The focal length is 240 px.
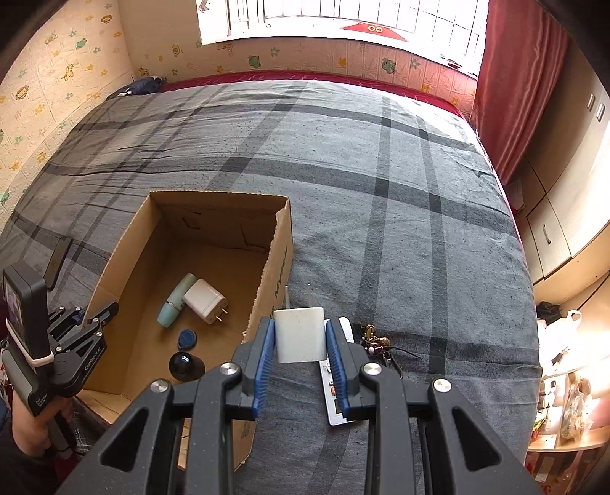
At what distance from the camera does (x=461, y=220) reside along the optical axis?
1.269 feet

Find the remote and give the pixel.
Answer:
(331, 402)

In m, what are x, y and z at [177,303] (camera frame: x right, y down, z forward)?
(-0.172, 0.055, 0.292)

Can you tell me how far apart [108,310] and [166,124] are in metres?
0.70

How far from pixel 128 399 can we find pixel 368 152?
664 millimetres

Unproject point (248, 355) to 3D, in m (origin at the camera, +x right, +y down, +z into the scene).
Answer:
(-0.021, 0.037, 0.089)

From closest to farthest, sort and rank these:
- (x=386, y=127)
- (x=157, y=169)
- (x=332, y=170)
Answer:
(x=332, y=170) → (x=157, y=169) → (x=386, y=127)

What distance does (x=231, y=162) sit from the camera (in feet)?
1.53

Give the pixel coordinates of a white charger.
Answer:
(299, 335)

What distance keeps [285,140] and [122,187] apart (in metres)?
0.45

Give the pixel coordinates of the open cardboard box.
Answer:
(283, 243)

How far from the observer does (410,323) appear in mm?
292

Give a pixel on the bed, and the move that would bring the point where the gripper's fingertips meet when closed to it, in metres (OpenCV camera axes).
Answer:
(382,160), offset (0.181, -0.269, 0.338)

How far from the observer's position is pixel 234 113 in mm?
590

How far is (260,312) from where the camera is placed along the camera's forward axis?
0.20 meters

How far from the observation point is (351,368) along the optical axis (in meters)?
0.08

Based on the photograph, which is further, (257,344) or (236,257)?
(236,257)

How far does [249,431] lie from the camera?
200mm

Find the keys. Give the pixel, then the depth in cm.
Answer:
[375,340], 28.4 cm

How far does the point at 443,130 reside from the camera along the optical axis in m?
0.55

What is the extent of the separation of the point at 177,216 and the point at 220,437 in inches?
13.39

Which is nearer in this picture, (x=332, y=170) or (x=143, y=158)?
(x=332, y=170)
